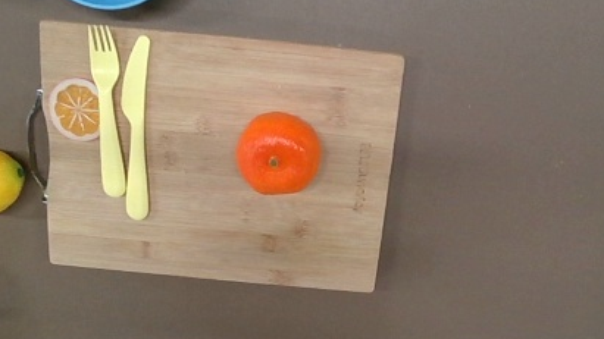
estimated width of the orange @ (279,148): 7.3 centimeters
which farther the bamboo board @ (210,229) vs the orange @ (279,148): the bamboo board
est. distance the bamboo board @ (210,229) to the orange @ (279,148): 13.4 centimeters
